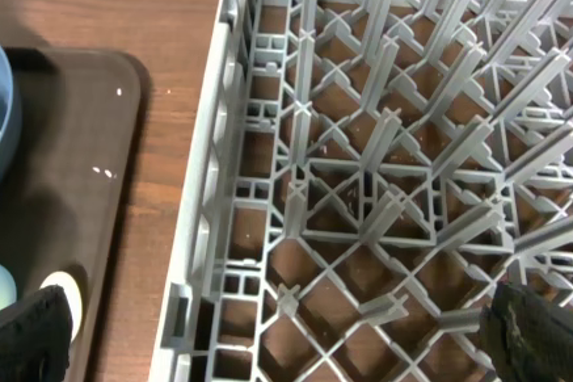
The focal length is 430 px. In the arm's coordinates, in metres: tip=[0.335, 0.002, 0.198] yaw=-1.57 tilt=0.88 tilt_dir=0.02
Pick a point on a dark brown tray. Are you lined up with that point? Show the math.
Dark brown tray: at (41, 227)
Going straight down, the gripper lands at: (278, 353)
Offset right in the image ≈ -0.177 m
Offset up in the image ≈ 0.083 m
Image right, in the arm's axes = (cos(yaw), sin(yaw)) = (cos(-1.57), sin(-1.57)) = (0.001, -1.000)
Image up, in the arm's axes = (-sin(yaw), cos(yaw)) = (1.000, 0.001)
Move = offset right × image right + offset up × image up = -0.177 × (0.001, -1.000) + 0.083 × (1.000, 0.001) = (0.083, 0.177) m
New position = tip + move = (0.335, 0.002) + (0.083, 0.177) = (0.418, 0.179) m
Distance to move = √(0.083² + 0.177²) = 0.195 m
Lined up (within 0.02 m)? 0.195 ≥ 0.02, so no
